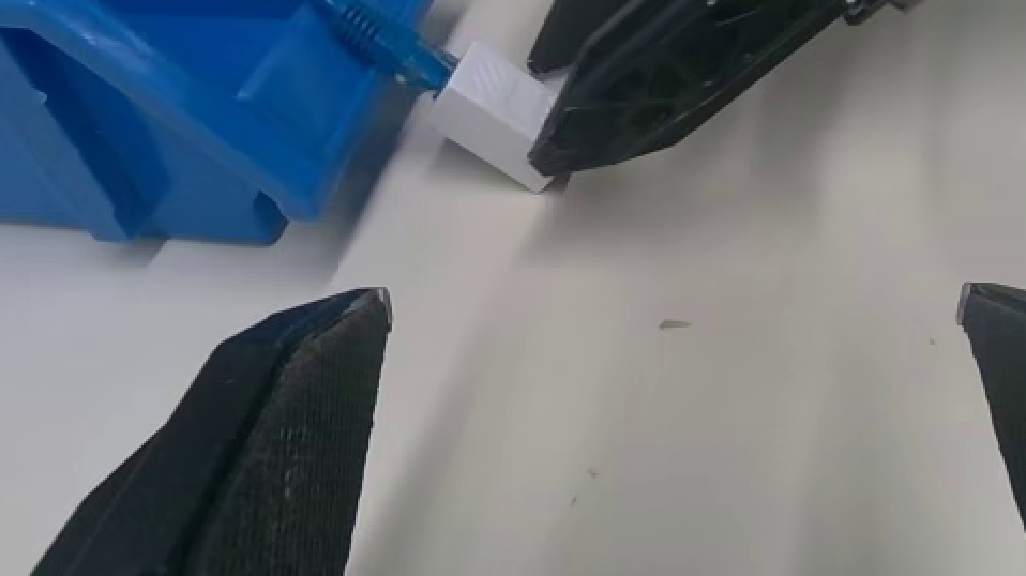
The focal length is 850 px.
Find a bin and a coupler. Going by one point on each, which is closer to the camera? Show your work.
Bin: at (142, 39), depth ≈ 16.0 cm
Coupler: at (504, 118), depth ≈ 20.7 cm
Comparison: 16.0 < 20.7
Closer: bin
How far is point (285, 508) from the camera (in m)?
0.071
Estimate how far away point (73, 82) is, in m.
0.171
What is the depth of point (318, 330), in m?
0.083
